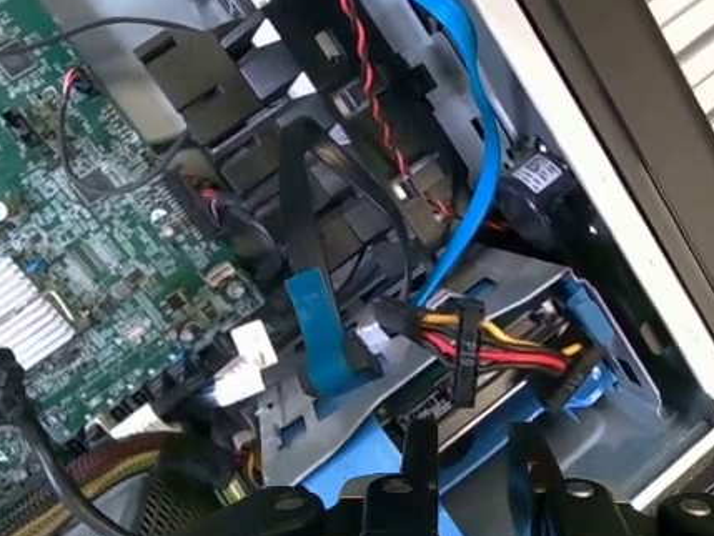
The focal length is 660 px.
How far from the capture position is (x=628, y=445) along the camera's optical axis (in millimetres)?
221

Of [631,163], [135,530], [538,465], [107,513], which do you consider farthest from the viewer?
[107,513]

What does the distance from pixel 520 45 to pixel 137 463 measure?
19.0 cm

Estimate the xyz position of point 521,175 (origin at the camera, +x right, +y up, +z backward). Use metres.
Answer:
(0.054, 0.030, -0.209)

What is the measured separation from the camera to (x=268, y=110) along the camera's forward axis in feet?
0.768

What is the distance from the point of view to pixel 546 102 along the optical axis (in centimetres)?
17.1

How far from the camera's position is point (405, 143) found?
232 mm

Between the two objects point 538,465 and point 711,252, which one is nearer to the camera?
point 538,465

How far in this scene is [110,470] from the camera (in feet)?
0.786

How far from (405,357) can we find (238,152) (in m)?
0.094

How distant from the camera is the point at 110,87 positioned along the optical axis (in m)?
0.303

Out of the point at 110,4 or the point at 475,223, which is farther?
the point at 110,4

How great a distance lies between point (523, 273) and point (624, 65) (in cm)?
7.1

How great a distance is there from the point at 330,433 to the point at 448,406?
37 millimetres

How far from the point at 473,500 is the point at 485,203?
0.368 feet

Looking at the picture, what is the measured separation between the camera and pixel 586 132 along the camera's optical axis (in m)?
0.174

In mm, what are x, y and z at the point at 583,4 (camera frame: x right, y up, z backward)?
(60, 70, -167)

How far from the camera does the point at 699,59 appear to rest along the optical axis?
1.199ft

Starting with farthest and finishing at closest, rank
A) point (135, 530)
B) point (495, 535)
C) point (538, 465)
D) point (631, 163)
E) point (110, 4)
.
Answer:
point (110, 4)
point (135, 530)
point (495, 535)
point (631, 163)
point (538, 465)

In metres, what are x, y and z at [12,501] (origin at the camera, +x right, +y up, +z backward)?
(-0.149, -0.102, -0.302)

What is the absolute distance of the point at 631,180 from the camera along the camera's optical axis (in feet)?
0.581

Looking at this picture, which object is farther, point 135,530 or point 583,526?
point 135,530

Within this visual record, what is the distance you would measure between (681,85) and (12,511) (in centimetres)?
25.4
